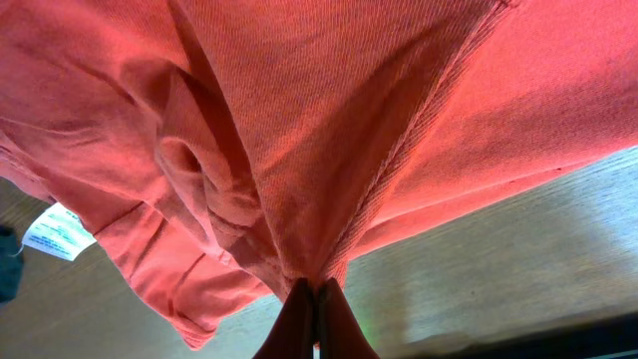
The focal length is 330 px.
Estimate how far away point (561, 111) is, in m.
0.13
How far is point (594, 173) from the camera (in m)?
0.16
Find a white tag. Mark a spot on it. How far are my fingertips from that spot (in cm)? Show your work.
Where the fingertips would meet: at (316, 294), depth ~ 9.5 cm
White tag: at (56, 234), depth ~ 18.3 cm
Ahead = object depth - fingertip depth = 18.3 - 9.5 = 8.8 cm
Right of the fingertips ~ -15.0 cm
Down from the fingertips ~ -0.2 cm
Distance = sqrt(ahead**2 + right**2 + down**2) = sqrt(8.8**2 + (-15.0)**2 + (-0.2)**2) = 17.4 cm
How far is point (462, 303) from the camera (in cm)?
23.2
